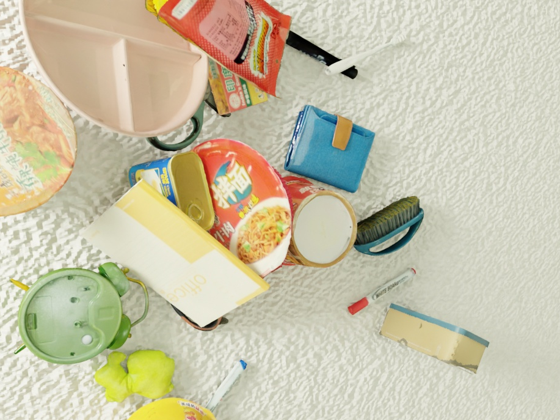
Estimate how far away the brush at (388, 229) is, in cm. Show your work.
Edge pixels: (355, 248), (422, 209)
True size parallel to the image plane: about 13.0 cm
Size in pixels = sqrt((422 - 355)^2 + (248 - 209)^2) = 78 px
Focal length: about 560 px
Depth = focal length * true size / size in pixels = 560 * 13.0 / 78 = 93.3 cm
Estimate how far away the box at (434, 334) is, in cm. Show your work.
Edge pixels: (384, 317), (482, 356)
True size parallel to the image plane: about 17.4 cm
Size in pixels = sqrt((482 - 384)^2 + (356 - 317)^2) = 105 px
Depth = focal length * true size / size in pixels = 560 * 17.4 / 105 = 92.8 cm
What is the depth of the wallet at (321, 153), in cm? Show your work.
Edge pixels: (292, 136), (366, 160)
True size parallel to the image plane: about 12.1 cm
Size in pixels = sqrt((366 - 292)^2 + (160 - 136)^2) = 78 px
Depth = focal length * true size / size in pixels = 560 * 12.1 / 78 = 86.9 cm
